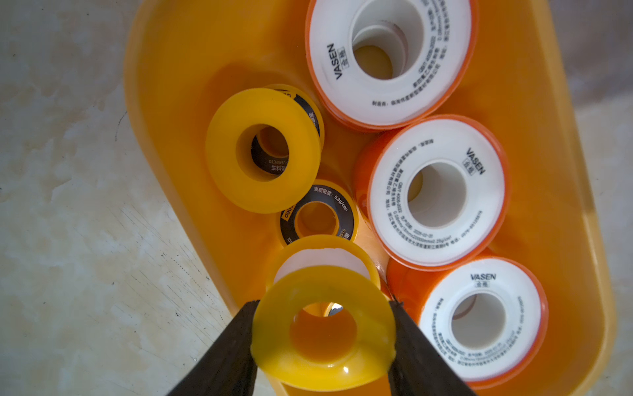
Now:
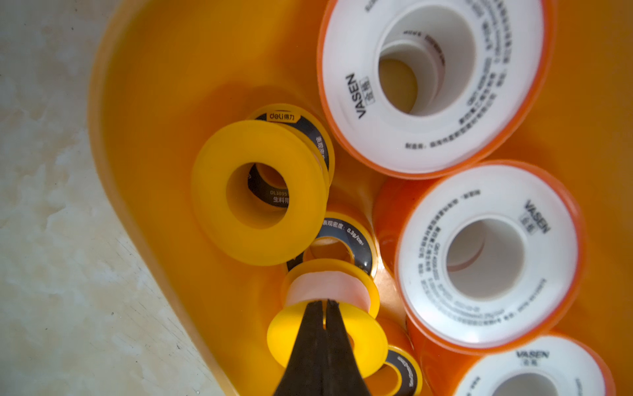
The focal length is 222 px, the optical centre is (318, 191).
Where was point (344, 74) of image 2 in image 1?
[325, 44]
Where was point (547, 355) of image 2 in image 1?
[494, 277]
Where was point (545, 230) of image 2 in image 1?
[481, 171]
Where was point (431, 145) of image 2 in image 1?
[392, 103]
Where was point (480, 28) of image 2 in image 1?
[426, 13]
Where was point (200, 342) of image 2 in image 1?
[209, 265]
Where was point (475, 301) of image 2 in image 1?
[429, 229]
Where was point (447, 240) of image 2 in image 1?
[408, 179]
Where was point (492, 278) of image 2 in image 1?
[446, 215]
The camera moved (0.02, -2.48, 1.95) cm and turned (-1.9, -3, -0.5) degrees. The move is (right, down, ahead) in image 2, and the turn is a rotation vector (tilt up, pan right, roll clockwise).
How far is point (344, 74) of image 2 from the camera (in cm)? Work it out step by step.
Match in image 1: (325, 44)
Lens distortion: small, but non-square pixels can throw off triangulation
Depth by eye ~ 7.3 cm
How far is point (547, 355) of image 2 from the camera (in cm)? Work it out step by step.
Match in image 1: (494, 277)
Lens distortion: small, but non-square pixels can throw off triangulation
Depth by eye ~ 8.8 cm
